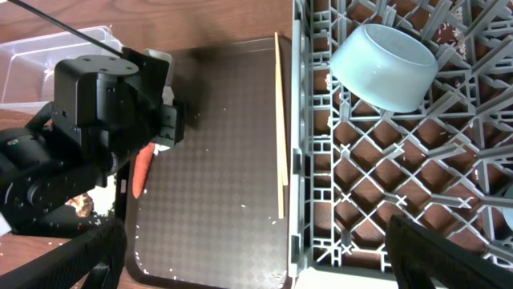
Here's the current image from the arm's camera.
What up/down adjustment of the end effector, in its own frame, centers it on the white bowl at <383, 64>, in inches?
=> Shift 1.4 in up.
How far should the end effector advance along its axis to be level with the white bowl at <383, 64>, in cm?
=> The white bowl at <383, 64>: 19.6 cm.
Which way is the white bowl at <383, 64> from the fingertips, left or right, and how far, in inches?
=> 5.0 in right, more or less.
